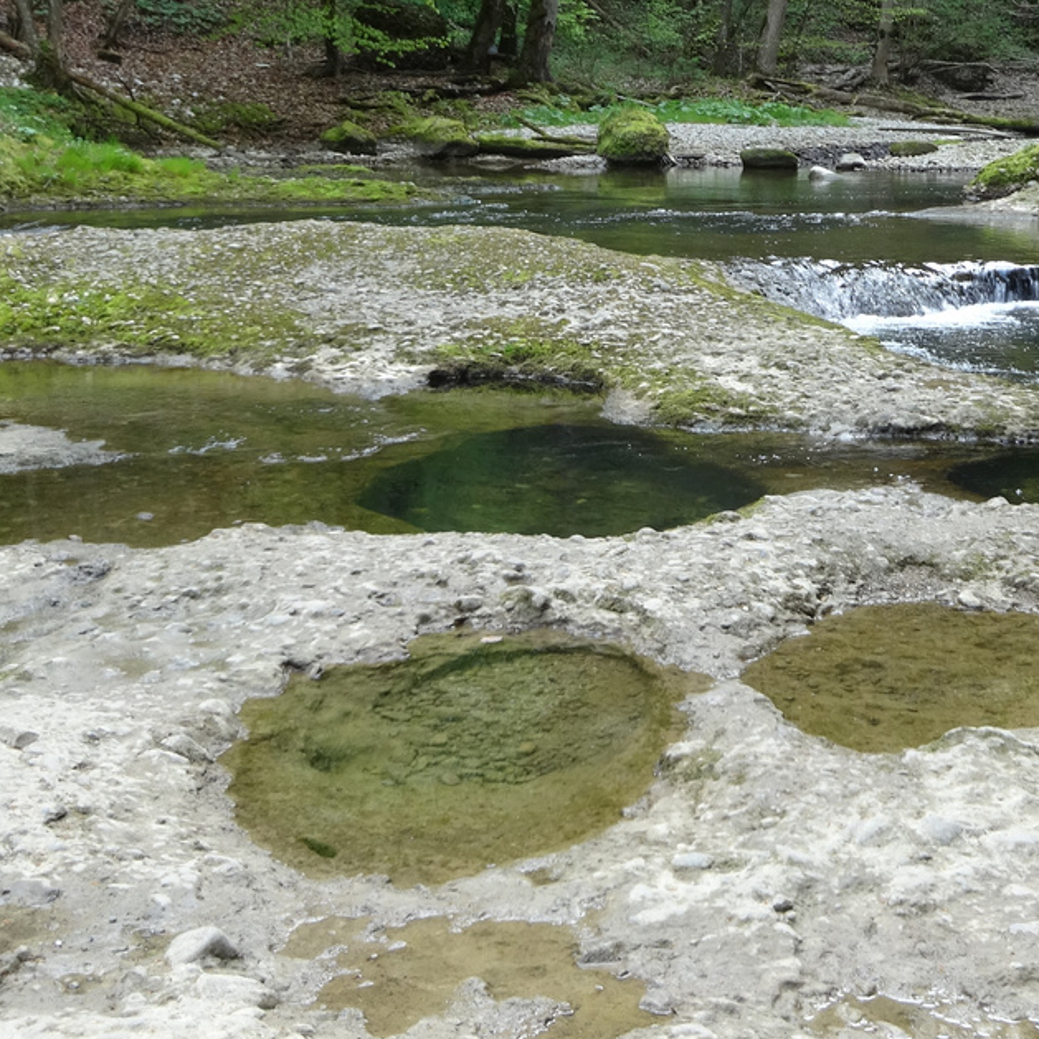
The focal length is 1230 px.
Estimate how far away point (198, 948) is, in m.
2.79
